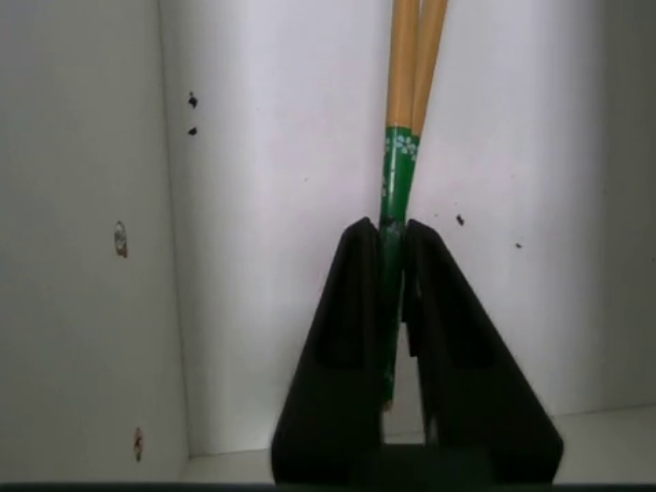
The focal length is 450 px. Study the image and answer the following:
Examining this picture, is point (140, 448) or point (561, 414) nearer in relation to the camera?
point (140, 448)

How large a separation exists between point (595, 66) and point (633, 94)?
23 mm

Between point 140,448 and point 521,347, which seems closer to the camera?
point 140,448

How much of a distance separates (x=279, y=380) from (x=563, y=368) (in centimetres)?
13.5

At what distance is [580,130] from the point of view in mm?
200

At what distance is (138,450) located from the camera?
0.140 m

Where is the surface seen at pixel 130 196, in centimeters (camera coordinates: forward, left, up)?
(15.0, 6.5, 1.6)

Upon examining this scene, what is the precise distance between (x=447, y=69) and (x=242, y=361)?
0.159 m

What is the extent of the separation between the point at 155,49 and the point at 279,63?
0.050 meters

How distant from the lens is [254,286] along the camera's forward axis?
201 mm

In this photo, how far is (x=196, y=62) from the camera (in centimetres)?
19.4

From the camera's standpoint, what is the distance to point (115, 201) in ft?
0.453

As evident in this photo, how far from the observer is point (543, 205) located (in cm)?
20.1

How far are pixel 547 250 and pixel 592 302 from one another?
0.034 metres

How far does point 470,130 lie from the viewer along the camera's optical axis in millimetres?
198

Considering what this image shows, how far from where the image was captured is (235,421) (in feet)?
0.654

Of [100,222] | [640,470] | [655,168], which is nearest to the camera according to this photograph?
[100,222]

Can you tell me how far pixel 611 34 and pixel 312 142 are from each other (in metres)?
0.148

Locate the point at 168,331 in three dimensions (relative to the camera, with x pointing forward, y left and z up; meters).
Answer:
(0.178, 0.062, -0.033)

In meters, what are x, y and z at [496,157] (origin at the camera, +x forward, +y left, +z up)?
(0.199, -0.077, 0.040)

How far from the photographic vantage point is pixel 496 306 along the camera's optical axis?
203 millimetres

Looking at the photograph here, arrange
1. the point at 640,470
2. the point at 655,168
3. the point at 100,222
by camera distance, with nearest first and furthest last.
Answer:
1. the point at 100,222
2. the point at 640,470
3. the point at 655,168

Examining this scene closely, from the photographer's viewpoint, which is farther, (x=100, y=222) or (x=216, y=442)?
(x=216, y=442)
